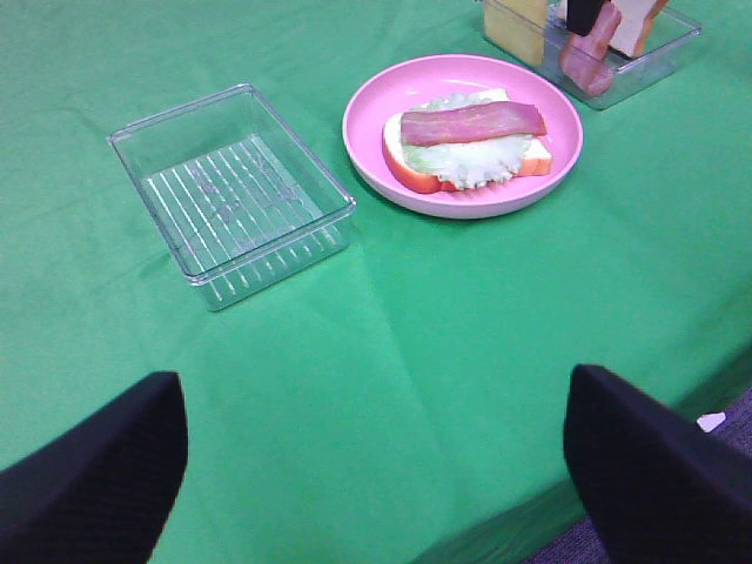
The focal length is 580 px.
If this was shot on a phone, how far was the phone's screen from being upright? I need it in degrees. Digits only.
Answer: 53
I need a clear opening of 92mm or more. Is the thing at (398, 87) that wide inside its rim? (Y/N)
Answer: Y
